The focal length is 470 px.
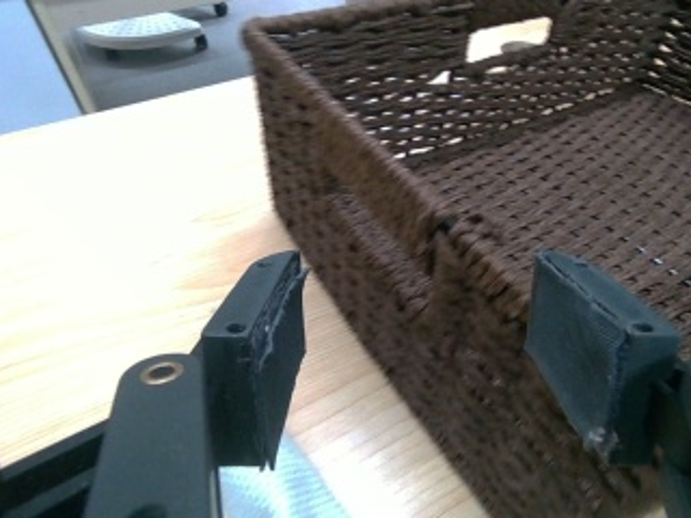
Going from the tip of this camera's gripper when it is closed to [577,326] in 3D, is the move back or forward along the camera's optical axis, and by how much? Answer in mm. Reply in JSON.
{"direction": "back", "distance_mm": 32}

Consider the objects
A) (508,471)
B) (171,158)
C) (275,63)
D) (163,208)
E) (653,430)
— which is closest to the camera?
(653,430)

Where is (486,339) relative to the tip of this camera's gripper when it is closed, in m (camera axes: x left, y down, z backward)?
(-0.031, 0.019, -0.037)

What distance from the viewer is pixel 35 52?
1238mm

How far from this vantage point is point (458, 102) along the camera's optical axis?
0.326 meters

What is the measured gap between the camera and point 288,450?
0.217 m

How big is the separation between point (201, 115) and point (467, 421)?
1.147ft

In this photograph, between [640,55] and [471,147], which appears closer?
[471,147]

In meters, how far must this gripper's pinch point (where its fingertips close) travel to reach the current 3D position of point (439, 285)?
0.048

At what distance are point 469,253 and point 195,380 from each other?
0.096 meters

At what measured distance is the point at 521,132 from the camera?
36.7 cm

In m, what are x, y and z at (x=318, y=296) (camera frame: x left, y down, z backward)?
(0.016, 0.022, -0.278)

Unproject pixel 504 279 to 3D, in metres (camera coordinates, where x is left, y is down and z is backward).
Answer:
(-0.040, 0.005, -0.116)

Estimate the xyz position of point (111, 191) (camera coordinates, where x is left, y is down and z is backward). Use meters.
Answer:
(0.170, -0.049, -0.348)

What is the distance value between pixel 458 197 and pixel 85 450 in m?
0.286

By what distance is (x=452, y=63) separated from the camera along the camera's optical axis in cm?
30.4

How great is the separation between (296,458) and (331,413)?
1.04 inches

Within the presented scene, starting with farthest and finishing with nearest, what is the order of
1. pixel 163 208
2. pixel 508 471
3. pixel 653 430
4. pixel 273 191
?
pixel 163 208 > pixel 273 191 > pixel 508 471 > pixel 653 430

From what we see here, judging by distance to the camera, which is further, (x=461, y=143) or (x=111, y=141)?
(x=111, y=141)

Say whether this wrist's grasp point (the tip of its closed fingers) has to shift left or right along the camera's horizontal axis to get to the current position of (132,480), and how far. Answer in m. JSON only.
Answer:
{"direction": "left", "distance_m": 0.038}

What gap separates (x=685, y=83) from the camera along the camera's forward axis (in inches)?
15.49

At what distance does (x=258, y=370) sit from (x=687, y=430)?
6.2 cm

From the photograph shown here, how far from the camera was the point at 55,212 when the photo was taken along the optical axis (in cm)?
33.4

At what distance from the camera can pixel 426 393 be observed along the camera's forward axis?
0.670 feet

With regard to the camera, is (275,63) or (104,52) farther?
(104,52)

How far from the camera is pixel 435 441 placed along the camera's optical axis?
0.703 feet

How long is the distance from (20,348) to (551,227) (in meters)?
0.320
